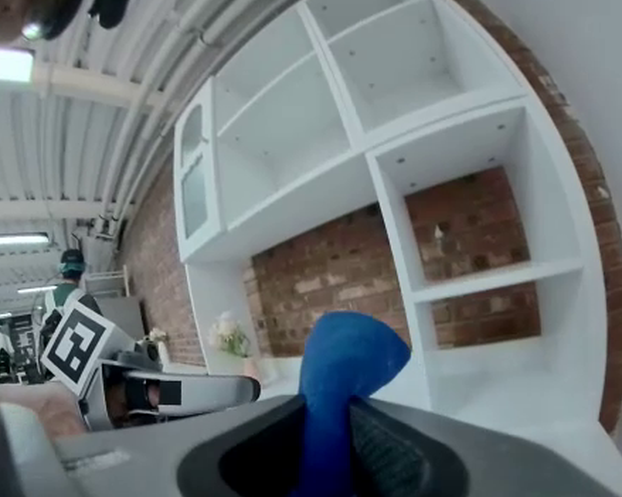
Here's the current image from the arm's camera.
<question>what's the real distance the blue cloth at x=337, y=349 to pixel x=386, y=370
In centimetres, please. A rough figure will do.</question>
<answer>roughly 3 centimetres</answer>
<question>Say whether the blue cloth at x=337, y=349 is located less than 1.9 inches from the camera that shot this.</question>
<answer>no</answer>
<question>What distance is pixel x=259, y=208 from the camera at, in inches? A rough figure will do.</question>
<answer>The depth is 20 inches.</answer>
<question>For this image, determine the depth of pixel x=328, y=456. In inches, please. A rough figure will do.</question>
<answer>Estimated at 3 inches.</answer>
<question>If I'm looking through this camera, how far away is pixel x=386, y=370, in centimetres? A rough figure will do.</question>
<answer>That's 10 centimetres.</answer>
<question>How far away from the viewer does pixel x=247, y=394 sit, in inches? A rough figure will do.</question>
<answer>It's 6 inches away.</answer>
